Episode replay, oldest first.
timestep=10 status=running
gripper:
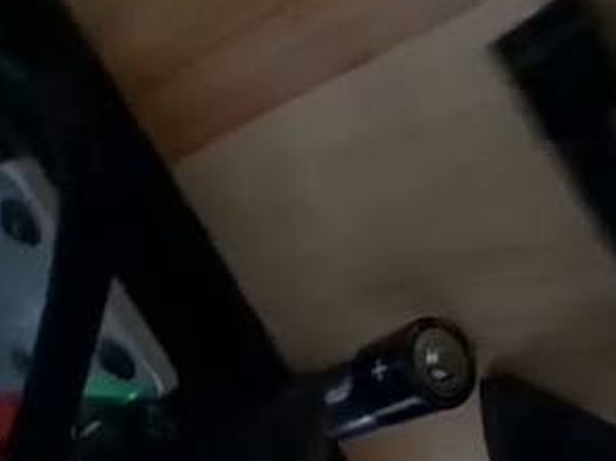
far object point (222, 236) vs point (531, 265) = point (222, 236)
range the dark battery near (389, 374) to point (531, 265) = 2.9 centimeters
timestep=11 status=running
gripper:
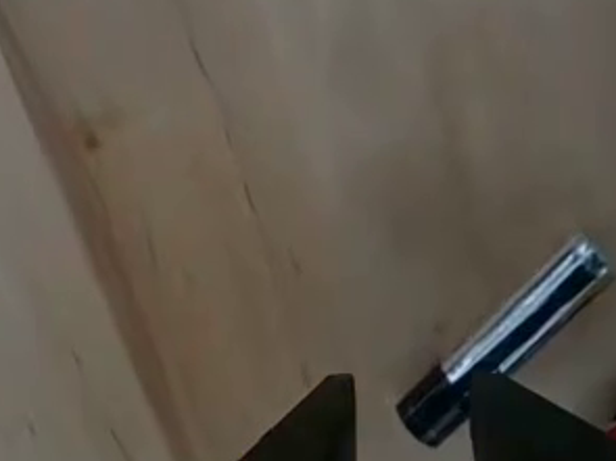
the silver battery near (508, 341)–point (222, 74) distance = 6.6 centimeters
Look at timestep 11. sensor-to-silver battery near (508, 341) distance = 11.2 centimeters
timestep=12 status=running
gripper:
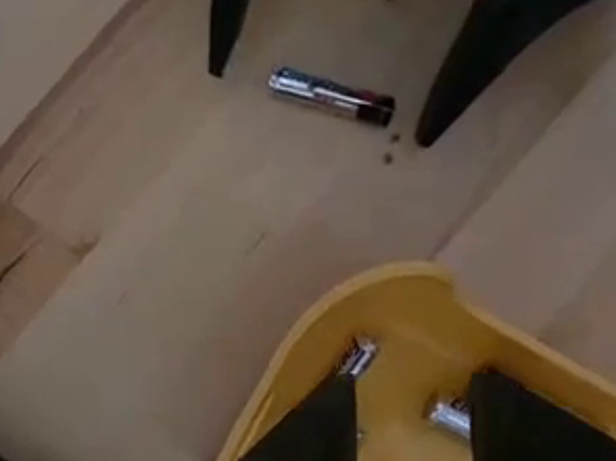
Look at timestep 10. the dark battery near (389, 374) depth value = 9.9 centimeters
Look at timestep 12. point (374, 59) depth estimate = 24.0 centimeters
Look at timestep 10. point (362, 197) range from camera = 9.3 centimeters
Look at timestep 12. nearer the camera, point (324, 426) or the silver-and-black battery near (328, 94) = point (324, 426)
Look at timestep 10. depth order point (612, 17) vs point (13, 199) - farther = point (13, 199)
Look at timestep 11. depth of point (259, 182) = 11.9 centimeters
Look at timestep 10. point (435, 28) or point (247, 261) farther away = point (247, 261)
